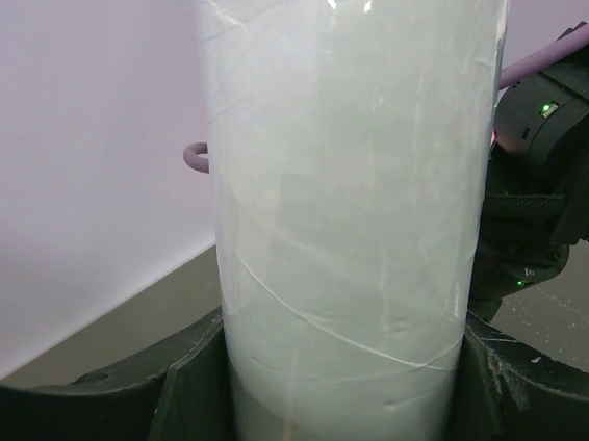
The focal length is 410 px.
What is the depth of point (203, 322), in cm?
11.1
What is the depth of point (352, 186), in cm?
6.9
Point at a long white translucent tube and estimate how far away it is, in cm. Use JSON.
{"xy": [350, 105], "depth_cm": 6.5}
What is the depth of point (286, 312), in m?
0.078
